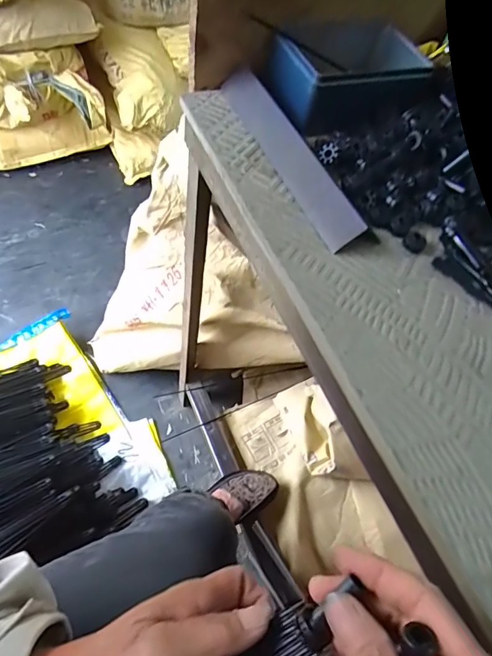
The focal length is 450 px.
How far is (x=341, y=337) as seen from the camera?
334mm

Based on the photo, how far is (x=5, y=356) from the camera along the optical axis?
1131mm

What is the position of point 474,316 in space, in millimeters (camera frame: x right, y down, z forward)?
(186, -9, 368)

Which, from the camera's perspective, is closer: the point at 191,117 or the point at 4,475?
the point at 191,117

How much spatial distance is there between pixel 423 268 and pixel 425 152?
132mm

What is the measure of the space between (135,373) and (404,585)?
1.004 metres

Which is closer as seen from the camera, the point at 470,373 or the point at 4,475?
the point at 470,373

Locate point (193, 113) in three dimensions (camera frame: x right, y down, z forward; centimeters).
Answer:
(-5.4, -22.2, 46.9)

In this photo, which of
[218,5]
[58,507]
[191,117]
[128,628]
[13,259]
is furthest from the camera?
[13,259]

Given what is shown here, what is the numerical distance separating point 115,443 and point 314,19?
2.995ft

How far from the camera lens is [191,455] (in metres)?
1.076

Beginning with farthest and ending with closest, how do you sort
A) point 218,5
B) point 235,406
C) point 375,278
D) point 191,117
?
point 235,406 → point 191,117 → point 218,5 → point 375,278

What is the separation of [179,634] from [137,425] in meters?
0.908

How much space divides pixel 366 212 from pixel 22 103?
4.027ft

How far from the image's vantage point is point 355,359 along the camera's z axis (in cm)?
32.5

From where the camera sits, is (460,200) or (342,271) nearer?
(342,271)

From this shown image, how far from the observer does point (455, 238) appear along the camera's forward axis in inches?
15.38

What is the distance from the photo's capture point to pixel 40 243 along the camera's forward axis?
140.8 cm

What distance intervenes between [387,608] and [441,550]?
0.253 feet

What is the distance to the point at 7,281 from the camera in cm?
130.6

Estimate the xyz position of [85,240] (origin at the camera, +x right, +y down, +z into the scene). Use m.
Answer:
(-0.517, -0.281, 1.457)

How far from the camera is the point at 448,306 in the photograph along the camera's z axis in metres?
0.371

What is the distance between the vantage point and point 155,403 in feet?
3.744
